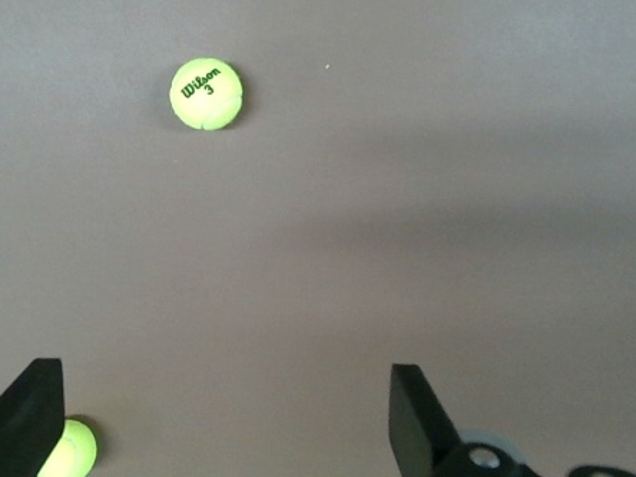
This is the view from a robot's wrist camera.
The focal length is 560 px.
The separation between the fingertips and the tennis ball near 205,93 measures 0.373m.
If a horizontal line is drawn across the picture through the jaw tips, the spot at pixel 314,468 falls below it.
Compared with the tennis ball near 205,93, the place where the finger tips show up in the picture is lower.
